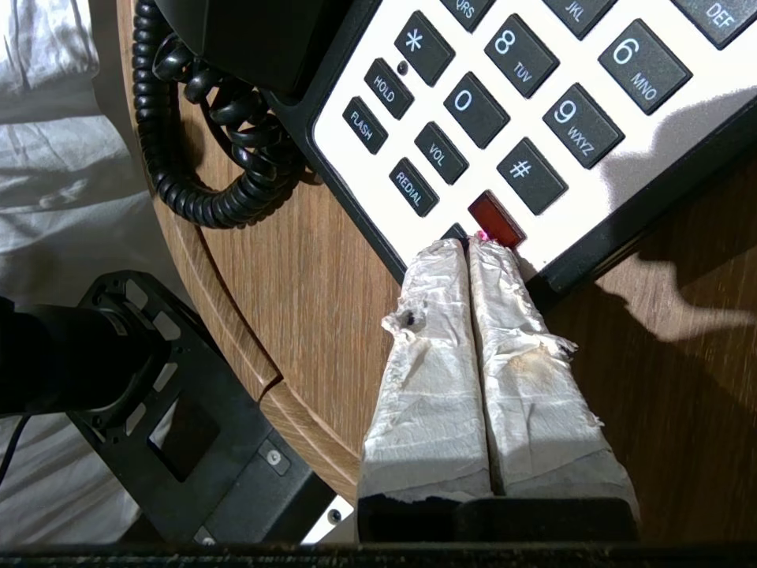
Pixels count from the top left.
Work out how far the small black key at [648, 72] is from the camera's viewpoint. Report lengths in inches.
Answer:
Approx. 3.7 in.
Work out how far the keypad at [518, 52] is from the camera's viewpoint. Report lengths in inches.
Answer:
Approx. 4.2 in.
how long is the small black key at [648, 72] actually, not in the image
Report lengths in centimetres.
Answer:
Approx. 1.5 cm.
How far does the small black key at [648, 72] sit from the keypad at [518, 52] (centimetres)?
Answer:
Approx. 2.7 cm.
